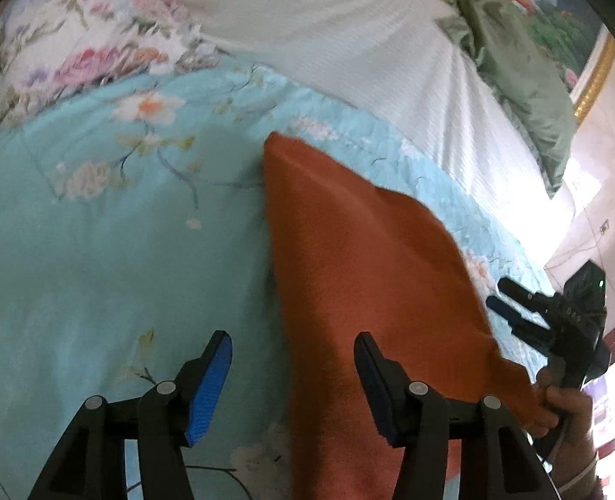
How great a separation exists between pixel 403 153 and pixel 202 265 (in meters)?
0.464

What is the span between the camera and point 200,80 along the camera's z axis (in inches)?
12.94

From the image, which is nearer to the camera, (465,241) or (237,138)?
(237,138)

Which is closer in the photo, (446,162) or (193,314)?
(193,314)

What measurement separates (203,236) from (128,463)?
0.522 ft

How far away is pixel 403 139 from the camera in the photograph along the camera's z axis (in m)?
0.519

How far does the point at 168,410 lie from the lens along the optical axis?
0.059 m

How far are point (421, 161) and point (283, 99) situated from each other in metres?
0.321

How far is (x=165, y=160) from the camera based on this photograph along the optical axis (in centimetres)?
21.4

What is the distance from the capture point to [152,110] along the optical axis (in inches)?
9.92

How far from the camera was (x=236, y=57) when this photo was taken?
1.376 ft

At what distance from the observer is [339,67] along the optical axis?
1.439 feet

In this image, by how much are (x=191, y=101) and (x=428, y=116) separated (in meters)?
0.472

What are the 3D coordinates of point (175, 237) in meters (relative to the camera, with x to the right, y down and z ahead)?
(-0.093, -0.010, 0.172)

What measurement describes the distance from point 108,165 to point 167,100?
15.8cm

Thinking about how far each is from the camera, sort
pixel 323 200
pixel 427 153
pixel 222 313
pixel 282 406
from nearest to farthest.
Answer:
1. pixel 282 406
2. pixel 222 313
3. pixel 323 200
4. pixel 427 153

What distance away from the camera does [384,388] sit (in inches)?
3.02

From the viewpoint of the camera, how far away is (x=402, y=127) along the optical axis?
1.688 ft

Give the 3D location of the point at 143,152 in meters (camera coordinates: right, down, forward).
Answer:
(-0.154, -0.096, 0.205)

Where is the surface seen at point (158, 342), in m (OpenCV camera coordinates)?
(-0.082, 0.050, 0.123)

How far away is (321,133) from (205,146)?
19.6 cm

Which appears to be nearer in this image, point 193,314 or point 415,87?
point 193,314

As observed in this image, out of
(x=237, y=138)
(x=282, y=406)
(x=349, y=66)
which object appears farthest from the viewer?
(x=349, y=66)
